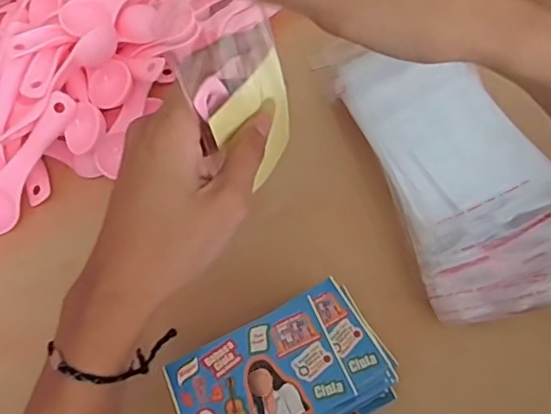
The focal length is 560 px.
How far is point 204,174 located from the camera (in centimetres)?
28.4

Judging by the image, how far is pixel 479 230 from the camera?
1.144 ft

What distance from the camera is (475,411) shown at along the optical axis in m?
0.332

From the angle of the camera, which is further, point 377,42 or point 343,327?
point 343,327

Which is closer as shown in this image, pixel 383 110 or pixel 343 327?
pixel 343 327

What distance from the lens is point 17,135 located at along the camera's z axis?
0.408 m

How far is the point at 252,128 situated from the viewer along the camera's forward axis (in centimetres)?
30.0

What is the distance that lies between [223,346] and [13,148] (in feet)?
0.720

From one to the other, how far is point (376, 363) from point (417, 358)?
3.9 cm

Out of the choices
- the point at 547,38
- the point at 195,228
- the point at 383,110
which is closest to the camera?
the point at 547,38

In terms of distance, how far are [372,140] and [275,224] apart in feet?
0.295

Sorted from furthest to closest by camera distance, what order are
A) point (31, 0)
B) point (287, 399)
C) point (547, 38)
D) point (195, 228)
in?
point (31, 0) > point (287, 399) > point (195, 228) > point (547, 38)

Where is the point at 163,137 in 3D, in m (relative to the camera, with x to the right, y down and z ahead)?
(-0.053, -0.034, 0.267)

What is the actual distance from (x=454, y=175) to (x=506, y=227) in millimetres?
47

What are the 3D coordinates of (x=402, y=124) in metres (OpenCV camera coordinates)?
(0.089, -0.058, 0.381)

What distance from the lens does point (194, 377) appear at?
1.048 feet

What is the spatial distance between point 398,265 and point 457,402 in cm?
8.7

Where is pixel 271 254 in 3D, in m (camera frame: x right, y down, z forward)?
(-0.002, 0.031, 0.379)

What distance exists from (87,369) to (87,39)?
0.243 m

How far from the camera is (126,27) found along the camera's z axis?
0.410 metres

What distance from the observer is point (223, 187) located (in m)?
0.276

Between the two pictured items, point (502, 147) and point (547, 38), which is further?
point (502, 147)

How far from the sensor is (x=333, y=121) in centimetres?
41.5
